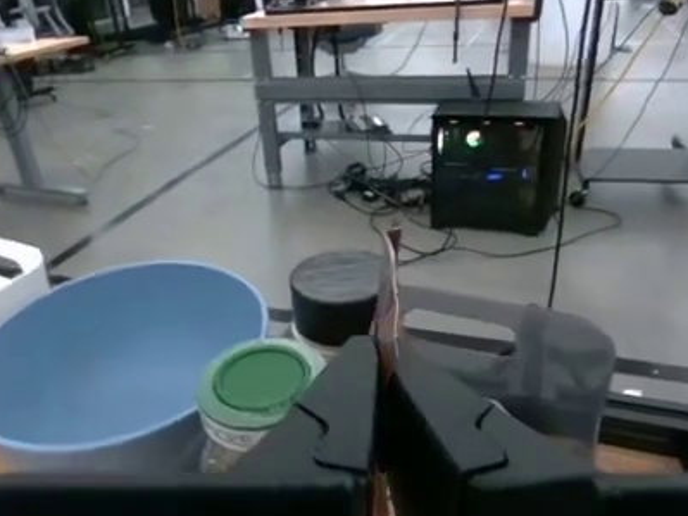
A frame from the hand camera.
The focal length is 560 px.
What's farther from the viewpoint: the spot at pixel column 471, row 161 or the spot at pixel column 47, row 459? Return JSON.

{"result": "spot at pixel column 471, row 161"}

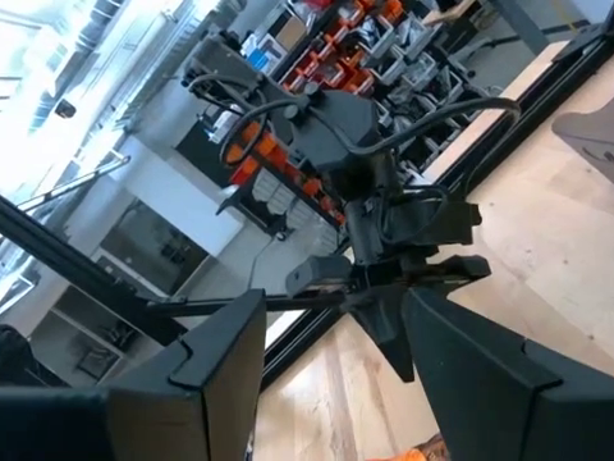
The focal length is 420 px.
What's farther from the viewpoint: the spot at pixel column 23, row 86 or the spot at pixel column 559, row 28? Return JSON.

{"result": "spot at pixel column 23, row 86"}

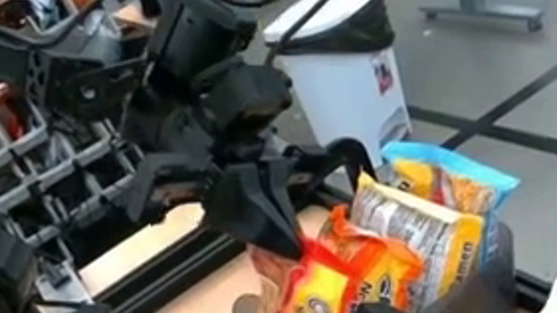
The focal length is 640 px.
What's farther from the viewpoint: the spot at pixel column 320, row 72 or the spot at pixel column 153, row 312? Return JSON.

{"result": "spot at pixel column 320, row 72"}

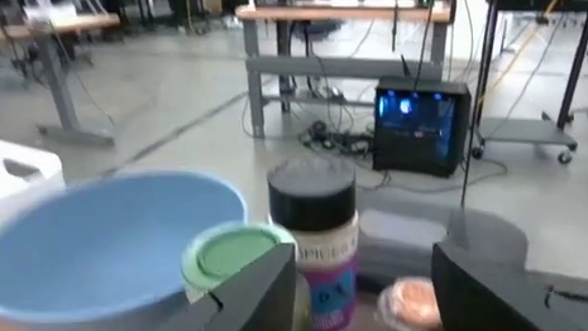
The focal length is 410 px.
What's farther from the viewpoint: the spot at pixel column 562, row 154 or the spot at pixel column 515, row 94? Return JSON.

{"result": "spot at pixel column 515, row 94"}

